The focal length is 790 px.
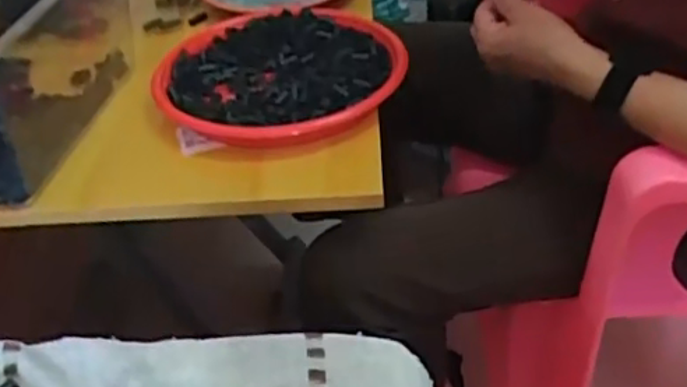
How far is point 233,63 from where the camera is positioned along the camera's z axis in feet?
2.558

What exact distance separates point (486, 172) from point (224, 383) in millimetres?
565

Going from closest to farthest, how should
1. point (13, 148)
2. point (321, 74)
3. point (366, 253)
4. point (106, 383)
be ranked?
point (106, 383), point (13, 148), point (366, 253), point (321, 74)

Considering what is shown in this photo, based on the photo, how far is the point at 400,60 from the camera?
735 mm

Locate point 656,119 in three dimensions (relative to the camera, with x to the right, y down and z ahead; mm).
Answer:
(248, -59, 642)

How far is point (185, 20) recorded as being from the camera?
88.5 centimetres

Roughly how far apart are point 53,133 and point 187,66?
0.535 ft

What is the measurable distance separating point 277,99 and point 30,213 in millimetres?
234

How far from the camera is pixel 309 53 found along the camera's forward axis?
780mm

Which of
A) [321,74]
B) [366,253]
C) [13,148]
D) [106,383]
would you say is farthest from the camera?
[321,74]

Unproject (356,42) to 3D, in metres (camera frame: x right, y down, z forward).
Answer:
(0.013, -0.147, 0.775)

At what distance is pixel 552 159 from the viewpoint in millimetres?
719

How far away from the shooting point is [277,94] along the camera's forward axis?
2.379ft

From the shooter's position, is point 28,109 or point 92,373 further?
point 28,109

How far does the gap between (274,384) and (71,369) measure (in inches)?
5.12

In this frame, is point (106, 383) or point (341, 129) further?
point (341, 129)

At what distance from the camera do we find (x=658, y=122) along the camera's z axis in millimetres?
641

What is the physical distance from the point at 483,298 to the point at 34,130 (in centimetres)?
40.3

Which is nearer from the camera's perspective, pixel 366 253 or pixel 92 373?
pixel 92 373

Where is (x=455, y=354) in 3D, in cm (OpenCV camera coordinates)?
(14.1, 20.2, 100.7)

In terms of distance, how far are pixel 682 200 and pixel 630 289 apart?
0.442 ft

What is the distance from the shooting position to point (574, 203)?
27.44 inches

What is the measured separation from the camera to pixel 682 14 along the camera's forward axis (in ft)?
2.277
